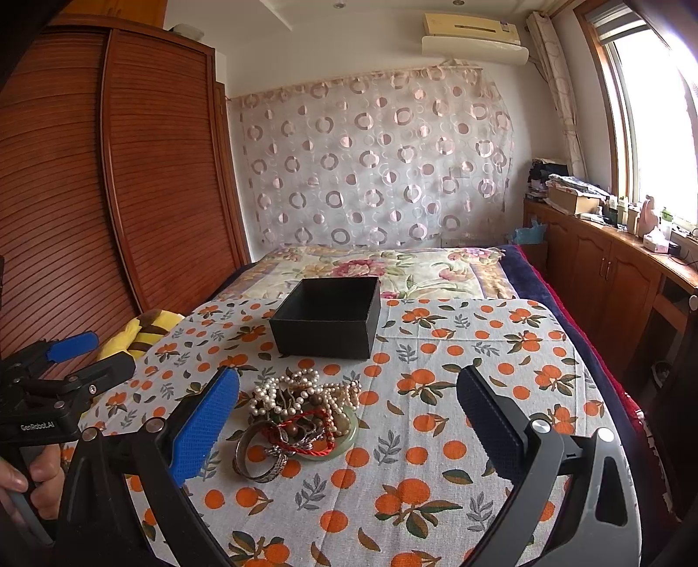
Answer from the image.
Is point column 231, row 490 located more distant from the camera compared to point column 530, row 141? no
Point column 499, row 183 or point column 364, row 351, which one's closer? point column 364, row 351
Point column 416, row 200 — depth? 80.2 in
